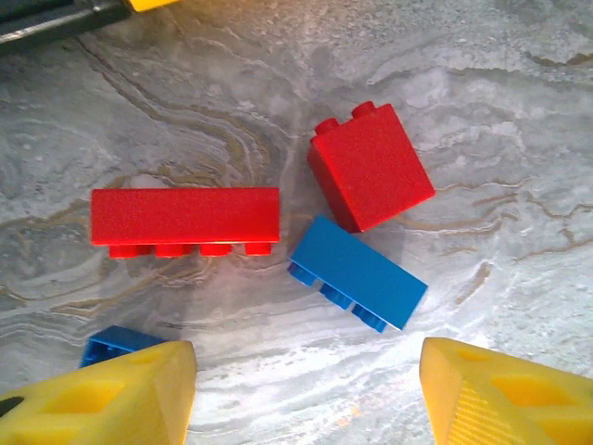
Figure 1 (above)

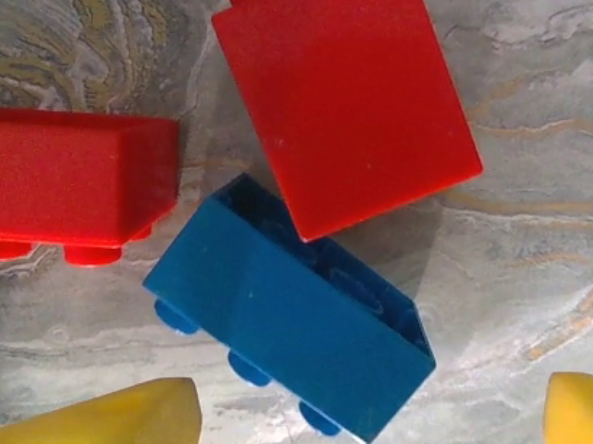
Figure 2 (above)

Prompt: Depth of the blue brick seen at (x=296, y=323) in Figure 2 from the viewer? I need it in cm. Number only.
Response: 9.4

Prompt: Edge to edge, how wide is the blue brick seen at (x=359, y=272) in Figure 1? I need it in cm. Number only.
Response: 2.4

